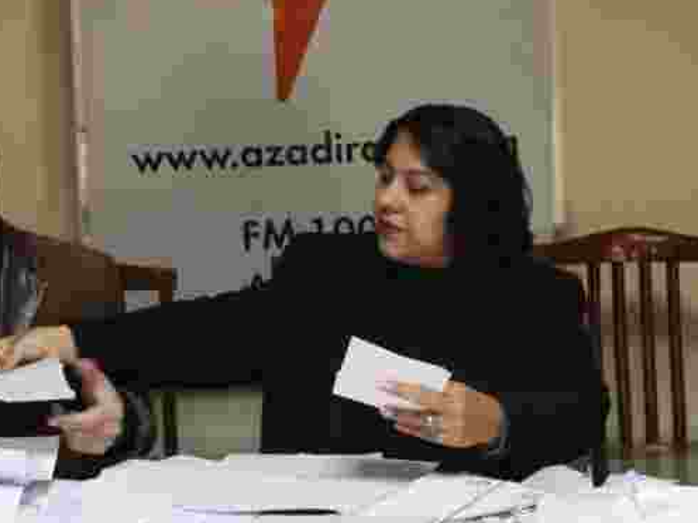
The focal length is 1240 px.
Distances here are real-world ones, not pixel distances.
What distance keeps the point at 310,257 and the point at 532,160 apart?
986 millimetres

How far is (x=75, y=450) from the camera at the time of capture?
221cm

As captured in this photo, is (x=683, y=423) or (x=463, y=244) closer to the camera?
(x=463, y=244)

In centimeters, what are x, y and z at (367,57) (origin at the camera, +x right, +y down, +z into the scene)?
(5, -54, 325)

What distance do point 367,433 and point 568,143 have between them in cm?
130

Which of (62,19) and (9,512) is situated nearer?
(9,512)

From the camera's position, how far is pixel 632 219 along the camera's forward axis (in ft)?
10.8

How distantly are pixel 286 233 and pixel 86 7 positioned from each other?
793 millimetres

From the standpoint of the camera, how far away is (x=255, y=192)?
3.27 m

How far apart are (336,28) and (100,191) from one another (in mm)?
758

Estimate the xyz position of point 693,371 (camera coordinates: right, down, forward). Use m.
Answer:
(0.92, 0.29, 3.34)

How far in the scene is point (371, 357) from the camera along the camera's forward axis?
1.87 meters

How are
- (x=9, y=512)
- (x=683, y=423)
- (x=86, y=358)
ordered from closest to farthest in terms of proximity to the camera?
(x=9, y=512), (x=86, y=358), (x=683, y=423)

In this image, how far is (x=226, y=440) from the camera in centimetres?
336

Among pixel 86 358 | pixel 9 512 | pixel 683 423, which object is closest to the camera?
pixel 9 512

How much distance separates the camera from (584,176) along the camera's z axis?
3.30 m

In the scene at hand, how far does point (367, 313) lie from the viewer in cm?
239

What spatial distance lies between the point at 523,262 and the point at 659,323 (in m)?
1.08

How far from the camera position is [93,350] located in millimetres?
2270

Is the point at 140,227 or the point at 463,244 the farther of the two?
the point at 140,227

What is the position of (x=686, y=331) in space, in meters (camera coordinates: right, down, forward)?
(0.90, 0.19, 3.34)

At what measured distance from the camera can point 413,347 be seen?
2339 millimetres

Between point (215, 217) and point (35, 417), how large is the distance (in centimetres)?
105
